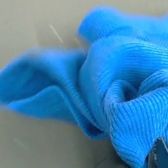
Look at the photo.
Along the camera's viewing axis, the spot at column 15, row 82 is 18.9 cm out.
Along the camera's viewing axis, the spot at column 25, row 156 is 20.7 cm out.
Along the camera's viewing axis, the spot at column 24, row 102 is 18.3 cm out.
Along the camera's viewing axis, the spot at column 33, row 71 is 18.2 cm out.
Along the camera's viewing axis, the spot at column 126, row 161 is 9.5 cm out.
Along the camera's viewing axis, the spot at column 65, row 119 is 20.8 cm out.
